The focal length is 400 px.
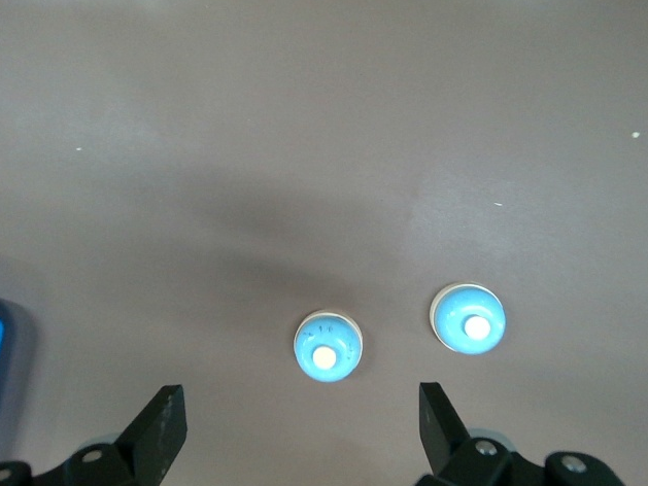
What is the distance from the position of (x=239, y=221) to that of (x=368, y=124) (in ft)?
0.497

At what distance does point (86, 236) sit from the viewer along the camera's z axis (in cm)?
40.2

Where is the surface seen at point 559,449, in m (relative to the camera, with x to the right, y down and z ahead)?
(0.220, 0.193, 0.364)

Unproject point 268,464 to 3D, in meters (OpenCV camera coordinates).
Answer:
(-0.056, 0.224, 0.398)

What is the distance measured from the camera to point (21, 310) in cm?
41.6

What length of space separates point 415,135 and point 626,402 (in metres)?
0.309

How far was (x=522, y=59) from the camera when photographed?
0.344m

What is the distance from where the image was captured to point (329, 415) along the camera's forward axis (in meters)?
0.387

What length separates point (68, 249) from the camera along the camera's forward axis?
15.96 inches

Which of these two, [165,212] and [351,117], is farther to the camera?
[165,212]

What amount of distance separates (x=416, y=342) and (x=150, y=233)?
0.279m

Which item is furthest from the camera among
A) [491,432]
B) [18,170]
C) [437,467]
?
[18,170]

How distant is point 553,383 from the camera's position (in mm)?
361

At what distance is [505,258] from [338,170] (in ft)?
0.564

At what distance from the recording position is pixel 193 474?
407mm

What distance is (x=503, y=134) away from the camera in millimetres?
350

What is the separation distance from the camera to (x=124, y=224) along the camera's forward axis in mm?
397

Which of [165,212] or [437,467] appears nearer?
[437,467]

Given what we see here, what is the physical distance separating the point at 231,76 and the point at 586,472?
0.382 m

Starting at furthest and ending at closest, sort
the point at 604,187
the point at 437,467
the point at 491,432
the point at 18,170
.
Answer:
the point at 18,170
the point at 491,432
the point at 604,187
the point at 437,467

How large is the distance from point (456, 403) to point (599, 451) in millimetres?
135

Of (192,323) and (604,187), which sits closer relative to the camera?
(604,187)

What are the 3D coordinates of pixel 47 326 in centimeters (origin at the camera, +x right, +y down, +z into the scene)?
(-28.8, 8.8, 41.4)
